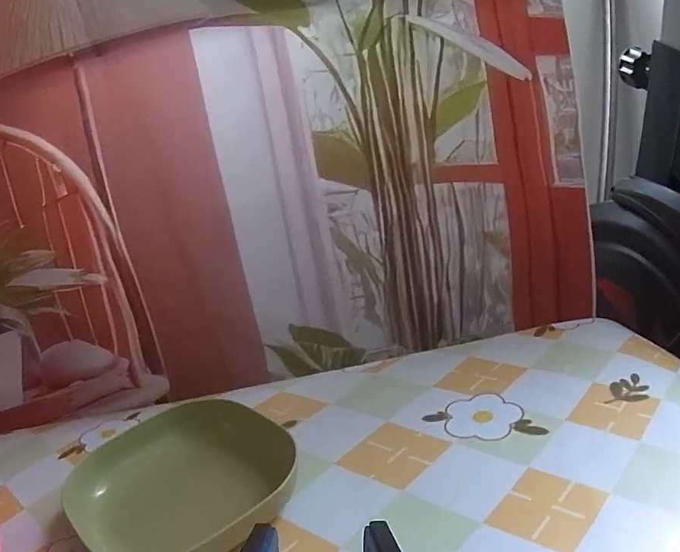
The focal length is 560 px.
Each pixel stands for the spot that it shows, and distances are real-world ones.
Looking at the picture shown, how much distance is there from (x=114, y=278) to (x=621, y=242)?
0.618m

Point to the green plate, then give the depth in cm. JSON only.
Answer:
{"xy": [183, 479], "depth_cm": 36.8}

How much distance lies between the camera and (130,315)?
58.1 cm

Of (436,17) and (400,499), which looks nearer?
(400,499)

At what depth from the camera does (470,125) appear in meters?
0.577

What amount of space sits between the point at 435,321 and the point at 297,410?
0.252m

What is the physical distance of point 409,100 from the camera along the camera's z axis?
0.559m

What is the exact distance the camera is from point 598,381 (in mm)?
401

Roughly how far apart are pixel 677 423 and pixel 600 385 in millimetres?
72

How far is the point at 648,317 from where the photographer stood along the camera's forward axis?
2.193 feet

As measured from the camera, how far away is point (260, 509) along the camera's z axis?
29.7 centimetres

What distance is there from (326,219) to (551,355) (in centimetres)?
26.2

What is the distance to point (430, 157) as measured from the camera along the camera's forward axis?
58.3cm

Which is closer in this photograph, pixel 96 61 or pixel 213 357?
pixel 96 61

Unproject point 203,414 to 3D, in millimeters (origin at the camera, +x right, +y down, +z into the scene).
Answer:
(-101, 100, 404)

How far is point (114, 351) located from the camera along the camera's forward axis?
589 millimetres

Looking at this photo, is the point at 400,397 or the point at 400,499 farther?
the point at 400,397

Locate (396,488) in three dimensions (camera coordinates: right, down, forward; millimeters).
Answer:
(35, 129, 332)
